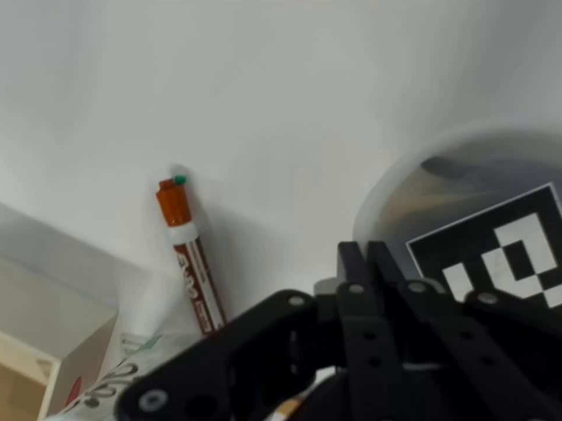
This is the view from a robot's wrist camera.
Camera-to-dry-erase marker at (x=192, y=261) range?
10.7 in.
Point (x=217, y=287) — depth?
11.5 in.
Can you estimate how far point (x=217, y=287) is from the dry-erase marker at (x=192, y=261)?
1.2 in.
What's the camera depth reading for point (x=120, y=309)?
12.3 in.
